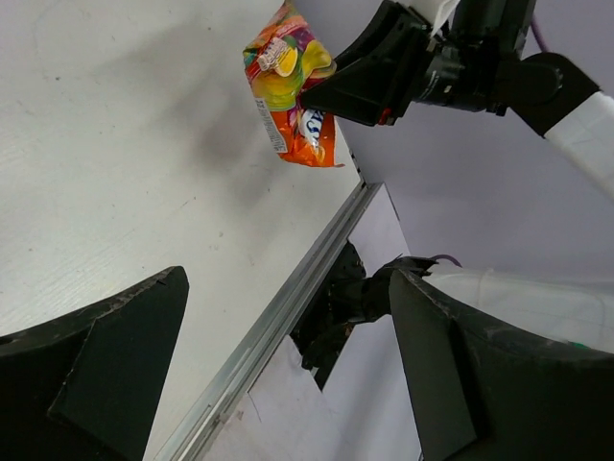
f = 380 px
how far away is point [270, 376] from the camera in this shot
Use cm. Answer: approx. 43.6 cm
Judging from the image, how far is point [271, 383] from point [158, 217] (cm)? Answer: approx. 23.2 cm
Could you estimate how far point [209, 273] is from the camera (cm)? Answer: approx. 38.8 cm
Tell me if point [271, 383] is beyond 79 cm from the camera. Answer: no
How far away from the viewer does point [76, 397] sit (cm)? Answer: approx. 7.9 cm
For this image, determine the depth of point [106, 102]. Use cm. Answer: approx. 32.2 cm
depth from camera for point [252, 302]
Use cm. Answer: approx. 43.2 cm
